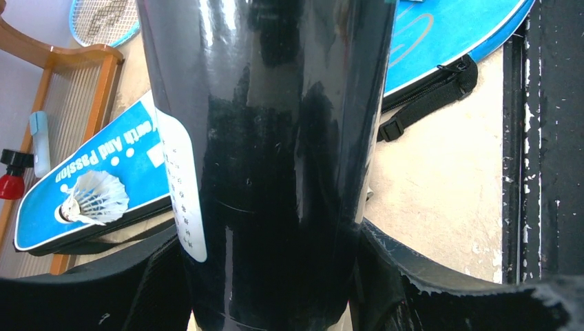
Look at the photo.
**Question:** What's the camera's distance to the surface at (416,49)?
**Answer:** The surface at (416,49) appears at a camera distance of 28.1 cm.

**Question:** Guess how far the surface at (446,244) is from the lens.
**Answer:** Measured from the camera, the surface at (446,244) is 24.8 cm away.

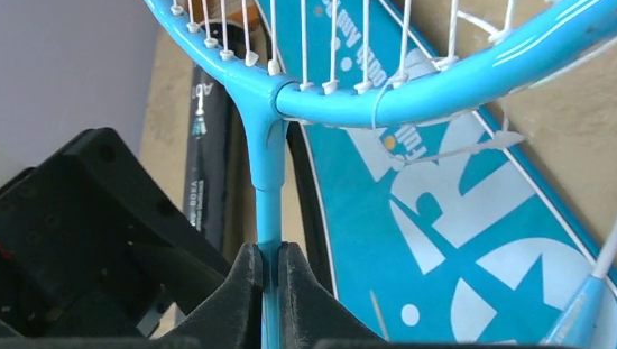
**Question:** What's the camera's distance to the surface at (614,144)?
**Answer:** The surface at (614,144) appears at a camera distance of 30.0 cm.

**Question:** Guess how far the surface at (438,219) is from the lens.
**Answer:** Measured from the camera, the surface at (438,219) is 36.3 cm away.

